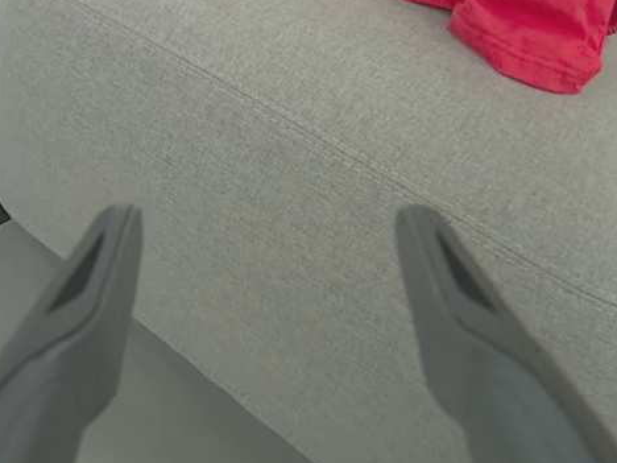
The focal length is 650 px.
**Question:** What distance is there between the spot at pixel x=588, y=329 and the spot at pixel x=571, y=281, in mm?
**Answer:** 22 millimetres

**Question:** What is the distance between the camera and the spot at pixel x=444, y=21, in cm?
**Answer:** 39.9 centimetres

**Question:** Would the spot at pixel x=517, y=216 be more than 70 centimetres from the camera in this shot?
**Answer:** no

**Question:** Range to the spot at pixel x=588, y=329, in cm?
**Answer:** 30.8 centimetres

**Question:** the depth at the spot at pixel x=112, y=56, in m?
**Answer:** 0.392 metres

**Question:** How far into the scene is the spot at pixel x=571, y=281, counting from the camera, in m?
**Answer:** 0.311 metres

